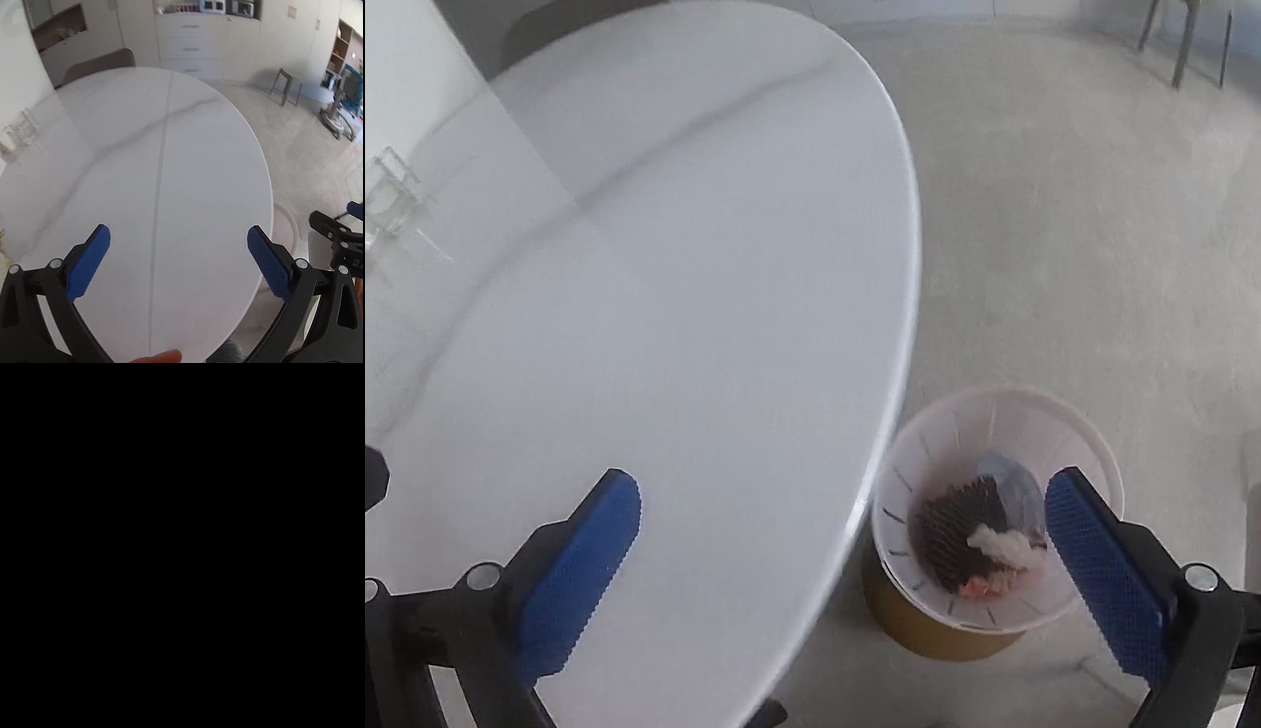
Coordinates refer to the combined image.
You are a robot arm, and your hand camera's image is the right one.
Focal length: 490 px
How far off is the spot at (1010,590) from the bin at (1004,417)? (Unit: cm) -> Looks like 23.9cm.
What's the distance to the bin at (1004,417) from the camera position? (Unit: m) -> Close to 0.520m.
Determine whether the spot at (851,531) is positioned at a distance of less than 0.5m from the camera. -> Yes
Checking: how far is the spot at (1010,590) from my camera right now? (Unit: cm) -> 55.1cm or so.
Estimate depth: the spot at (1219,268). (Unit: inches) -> I'd say 38.9in.
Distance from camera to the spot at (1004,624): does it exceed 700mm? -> No
